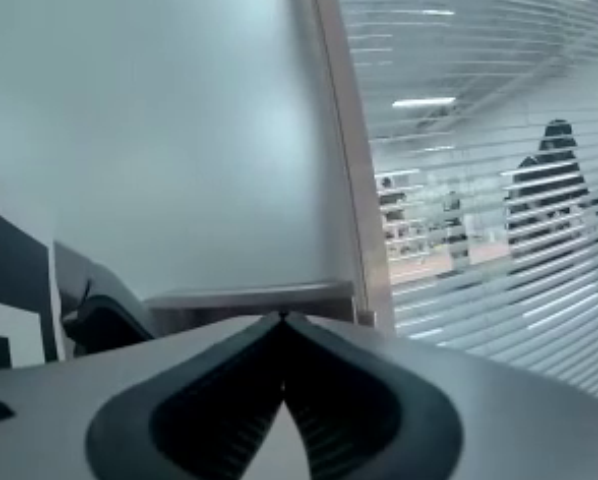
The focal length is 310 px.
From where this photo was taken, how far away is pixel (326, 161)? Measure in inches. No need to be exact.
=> 15 inches.
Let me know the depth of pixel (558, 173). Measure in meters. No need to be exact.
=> 0.43 meters.
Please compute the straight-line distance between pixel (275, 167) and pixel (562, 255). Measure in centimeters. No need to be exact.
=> 49 centimeters.
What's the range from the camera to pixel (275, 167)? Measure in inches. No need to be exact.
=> 15 inches.
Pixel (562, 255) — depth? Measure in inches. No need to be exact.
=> 17 inches.
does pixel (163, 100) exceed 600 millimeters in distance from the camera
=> Nope.
